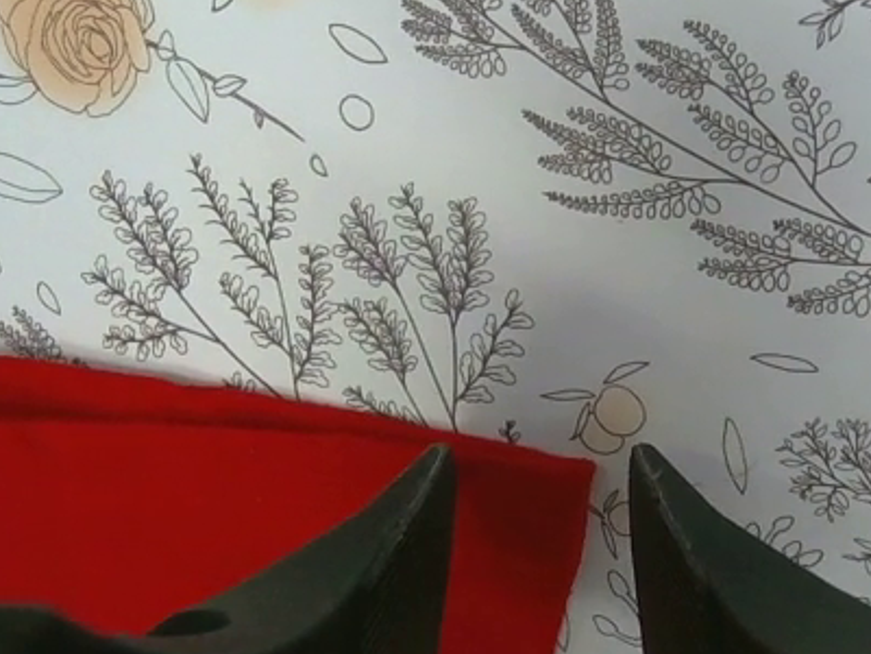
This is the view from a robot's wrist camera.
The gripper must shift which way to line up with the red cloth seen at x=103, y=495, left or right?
left
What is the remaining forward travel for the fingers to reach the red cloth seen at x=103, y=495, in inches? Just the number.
0.2
